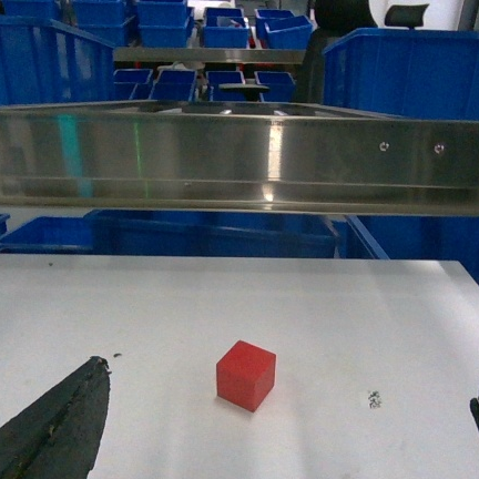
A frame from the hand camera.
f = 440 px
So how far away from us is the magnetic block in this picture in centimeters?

33.1 cm

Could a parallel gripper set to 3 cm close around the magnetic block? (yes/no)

no

